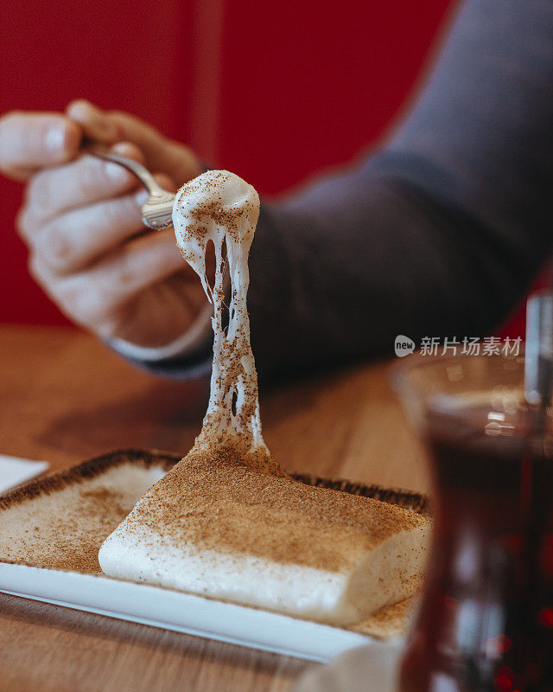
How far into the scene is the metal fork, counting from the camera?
Maybe 44.5 centimetres.
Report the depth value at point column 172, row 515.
Roughly 35.5 centimetres from the viewpoint.
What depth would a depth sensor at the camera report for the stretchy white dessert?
Close to 36.9 centimetres.
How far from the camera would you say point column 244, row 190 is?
I'd estimate 37.9 centimetres.
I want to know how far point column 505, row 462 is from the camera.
About 27.9 centimetres.
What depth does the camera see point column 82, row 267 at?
Approximately 55.6 centimetres.
